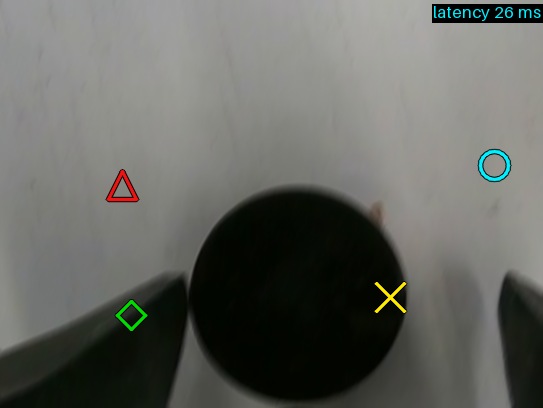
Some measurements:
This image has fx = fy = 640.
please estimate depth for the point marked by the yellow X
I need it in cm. About 12.9 centimetres
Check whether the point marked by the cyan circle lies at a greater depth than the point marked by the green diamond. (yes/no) Yes
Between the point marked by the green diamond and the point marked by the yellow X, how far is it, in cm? About 5.0 centimetres
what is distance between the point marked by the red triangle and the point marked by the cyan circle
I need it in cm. About 9.7 centimetres
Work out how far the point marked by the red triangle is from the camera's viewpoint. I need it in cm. About 17.6 centimetres
